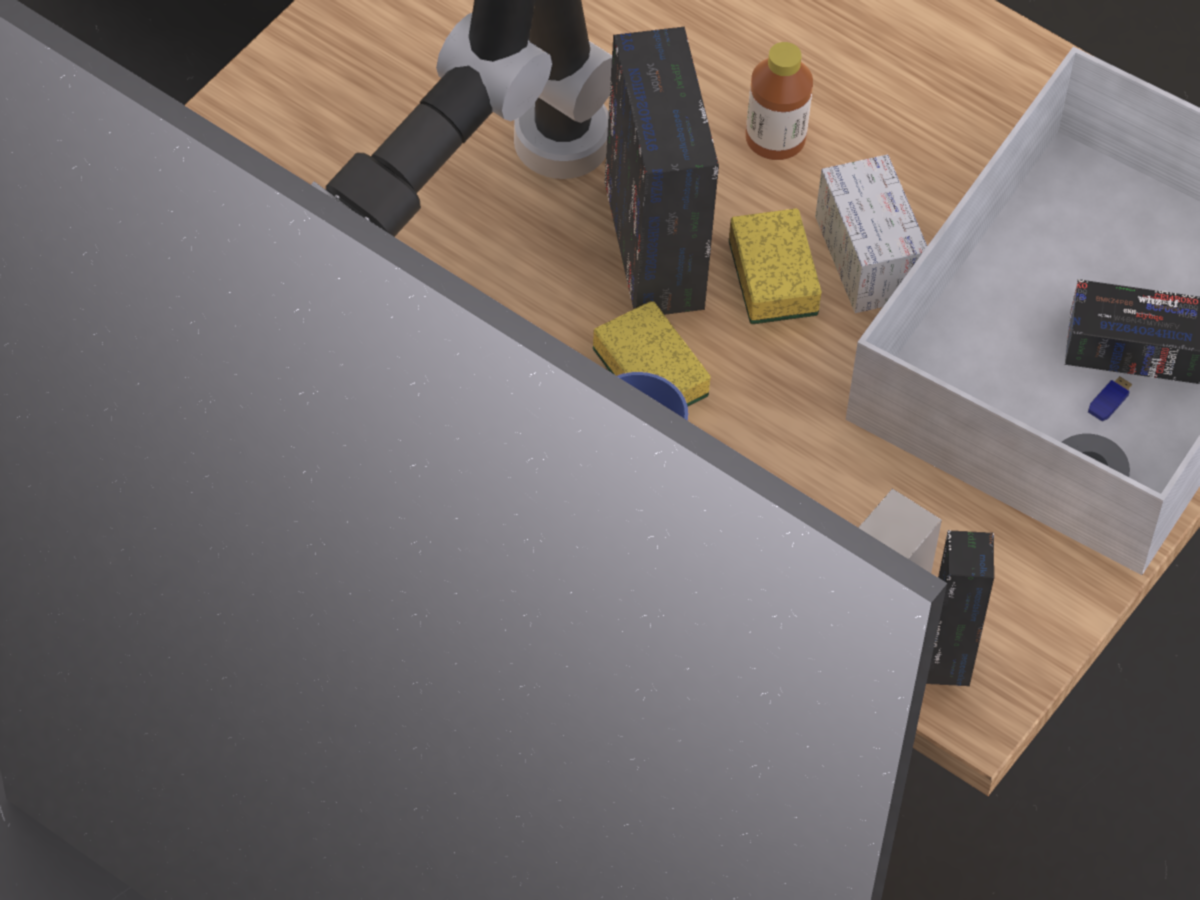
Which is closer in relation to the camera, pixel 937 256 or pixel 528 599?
pixel 528 599

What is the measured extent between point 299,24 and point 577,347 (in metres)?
0.458

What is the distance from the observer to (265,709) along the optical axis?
3528mm

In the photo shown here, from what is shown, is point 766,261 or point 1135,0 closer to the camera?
point 766,261

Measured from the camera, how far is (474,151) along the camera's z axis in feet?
11.790

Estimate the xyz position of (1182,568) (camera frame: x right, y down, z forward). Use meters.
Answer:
(0.664, 0.135, 4.372)

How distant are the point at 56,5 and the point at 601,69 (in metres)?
1.476

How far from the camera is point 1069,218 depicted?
11.714 feet

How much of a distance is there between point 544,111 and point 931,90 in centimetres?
38.8

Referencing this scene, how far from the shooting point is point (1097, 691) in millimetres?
4277

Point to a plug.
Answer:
(1109, 399)

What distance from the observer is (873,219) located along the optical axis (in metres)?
3.473

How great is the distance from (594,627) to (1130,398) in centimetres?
69.2

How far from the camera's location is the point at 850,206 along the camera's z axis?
3.480 m

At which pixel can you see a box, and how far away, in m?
(660, 170), 3.316 m

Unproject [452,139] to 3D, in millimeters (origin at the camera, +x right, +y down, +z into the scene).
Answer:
(-128, -269, 3317)

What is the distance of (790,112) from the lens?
3.543 metres

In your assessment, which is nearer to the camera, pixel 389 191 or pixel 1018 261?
pixel 389 191

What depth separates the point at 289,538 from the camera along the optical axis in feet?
10.625
